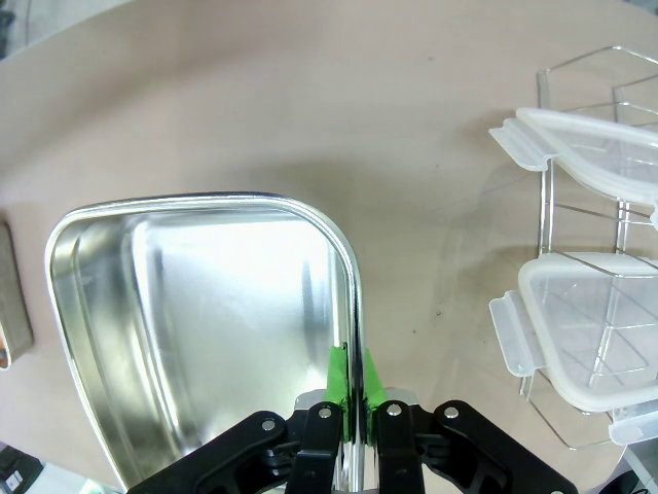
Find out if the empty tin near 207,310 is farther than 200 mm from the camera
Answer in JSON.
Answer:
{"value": true}
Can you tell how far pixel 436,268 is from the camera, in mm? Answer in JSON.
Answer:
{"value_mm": 296}
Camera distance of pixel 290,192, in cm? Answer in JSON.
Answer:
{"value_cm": 29.1}
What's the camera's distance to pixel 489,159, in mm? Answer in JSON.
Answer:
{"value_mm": 272}
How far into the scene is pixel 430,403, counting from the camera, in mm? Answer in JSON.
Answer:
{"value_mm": 326}
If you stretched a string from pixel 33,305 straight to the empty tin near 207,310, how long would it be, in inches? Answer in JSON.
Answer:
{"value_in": 10.3}
